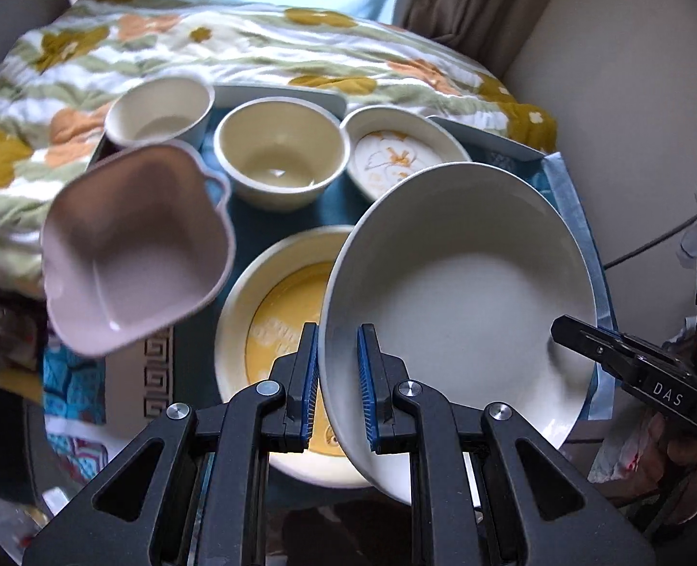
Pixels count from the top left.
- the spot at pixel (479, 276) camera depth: 16 centimeters
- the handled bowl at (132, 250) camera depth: 23 centimeters
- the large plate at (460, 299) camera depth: 15 centimeters
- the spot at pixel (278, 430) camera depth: 7 centimeters
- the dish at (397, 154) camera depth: 36 centimeters
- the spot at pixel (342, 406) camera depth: 11 centimeters
